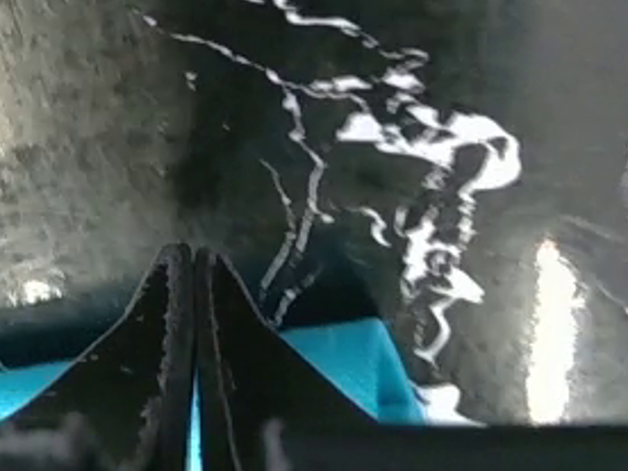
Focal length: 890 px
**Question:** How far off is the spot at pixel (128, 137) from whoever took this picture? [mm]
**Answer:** 140mm

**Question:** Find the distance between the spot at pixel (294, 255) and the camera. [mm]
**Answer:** 162mm

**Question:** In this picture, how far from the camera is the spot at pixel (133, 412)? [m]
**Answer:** 0.082m

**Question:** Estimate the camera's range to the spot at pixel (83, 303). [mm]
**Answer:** 165mm

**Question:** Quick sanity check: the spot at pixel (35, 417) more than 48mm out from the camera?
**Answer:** Yes

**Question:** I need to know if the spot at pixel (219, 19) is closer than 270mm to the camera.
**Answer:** Yes

